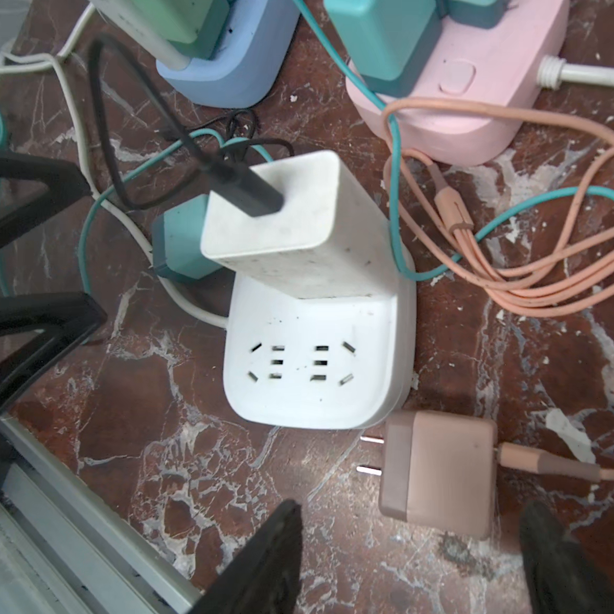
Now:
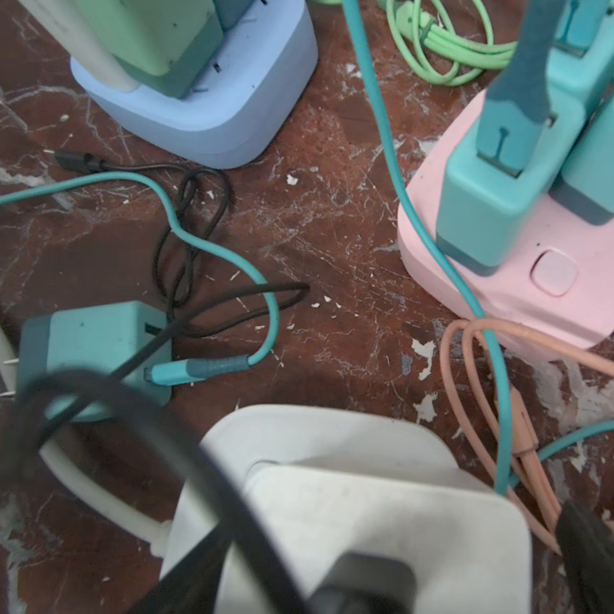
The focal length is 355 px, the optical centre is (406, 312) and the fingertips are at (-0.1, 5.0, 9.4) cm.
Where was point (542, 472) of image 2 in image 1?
[473, 242]
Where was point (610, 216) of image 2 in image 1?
[497, 15]
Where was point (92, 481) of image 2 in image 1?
[198, 308]
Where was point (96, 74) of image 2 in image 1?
[167, 63]
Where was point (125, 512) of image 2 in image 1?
[213, 317]
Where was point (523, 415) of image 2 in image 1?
[457, 204]
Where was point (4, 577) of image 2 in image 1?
[167, 373]
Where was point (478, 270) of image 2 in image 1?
[395, 93]
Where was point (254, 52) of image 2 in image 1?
[250, 10]
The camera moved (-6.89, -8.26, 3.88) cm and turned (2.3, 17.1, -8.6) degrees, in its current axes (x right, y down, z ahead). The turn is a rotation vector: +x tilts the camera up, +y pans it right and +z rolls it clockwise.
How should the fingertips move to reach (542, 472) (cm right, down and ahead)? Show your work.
Match in image 1: (473, 242)
Lens distortion: small
Corrected for the turn = (473, 242) rotated by (-2.3, -17.1, 8.6) degrees = (375, 260)
Shift in y = 260 - 472 = -212 px
Pixels from centre = 260 - 312 = -52 px
Depth = (focal length × move down - pixels from centre × move ahead) / shift = (355 × (-8.26) - (-52) × 3.88) / (-212) = (-2932.3 - (-201.76)) / (-212) = -2730.54 / (-212) = 12.9 cm
Right of the camera ≈ 5.0 cm
Down from the camera ≈ 5.5 cm
From the fingertips = (right, down, depth) - fingertips = (5.0, 5.5, 12.9) - (-0.1, 5.0, 9.4) = (5.1, 0.5, 3.5) cm
Between the fingers? no
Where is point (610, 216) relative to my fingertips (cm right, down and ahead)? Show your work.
Match in image 1: (497, 15)
Lens distortion: small
Corrected for the turn = (497, 15) rotated by (-2.3, -17.1, 8.6) degrees = (427, 59)
Shift in x = 427 - 610 = -183 px
Pixels from centre = 427 - 406 = 21 px
Depth = (focal length × move right - pixels from centre × move ahead) / shift = (355 × (-6.89) - 21 × 3.88) / (-183) = (-2445.95 - 81.48) / (-183) = -2527.43 / (-183) = 13.8 cm
Right of the camera ≈ 8.0 cm
Down from the camera ≈ -3.5 cm
From the fingertips = (right, down, depth) - fingertips = (8.0, -3.5, 13.8) - (-0.1, 5.0, 9.4) = (8.1, -8.5, 4.4) cm
Between the fingers? no
